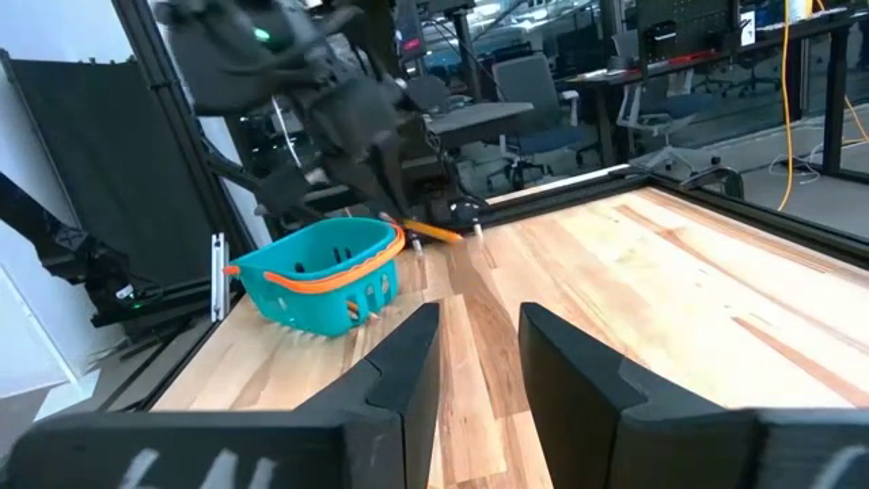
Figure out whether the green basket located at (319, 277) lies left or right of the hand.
left
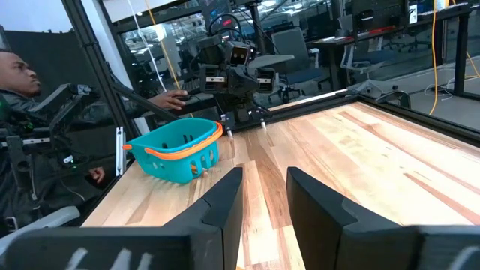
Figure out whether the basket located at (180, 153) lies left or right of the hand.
left
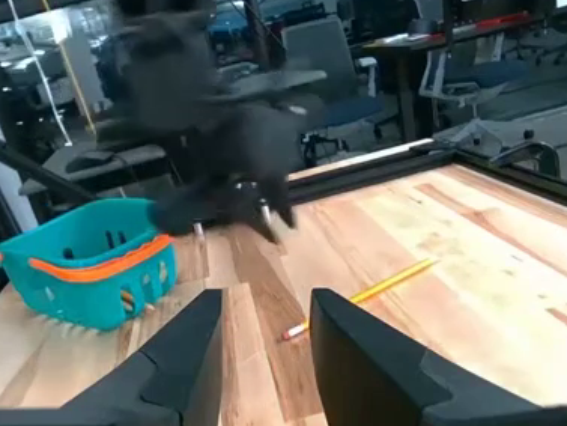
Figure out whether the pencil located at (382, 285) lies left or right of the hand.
right
